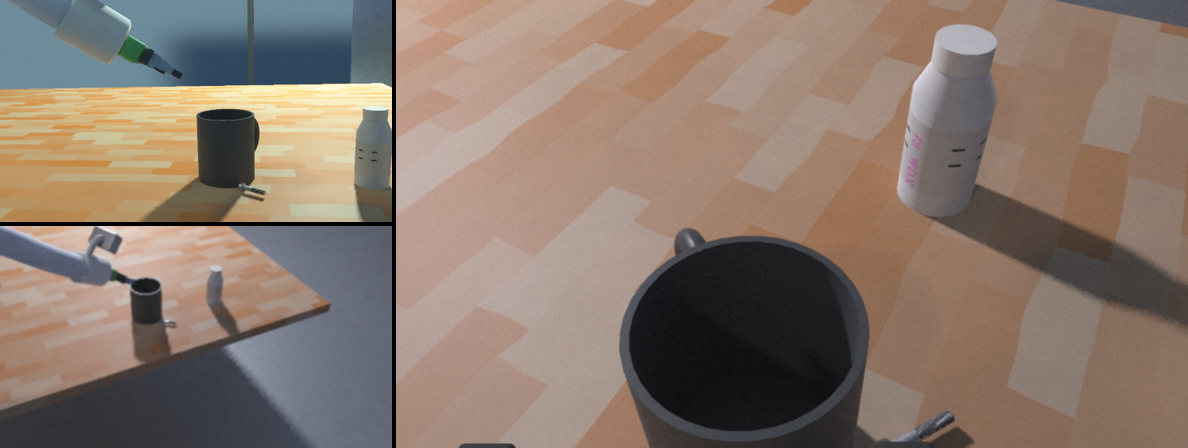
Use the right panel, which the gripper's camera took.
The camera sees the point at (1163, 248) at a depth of 35.4 cm.
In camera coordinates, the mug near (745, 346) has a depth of 27.7 cm.
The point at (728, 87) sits 46.8 cm from the camera.
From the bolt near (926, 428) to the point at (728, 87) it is 29.1 cm.
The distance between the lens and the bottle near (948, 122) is 32.6 cm.
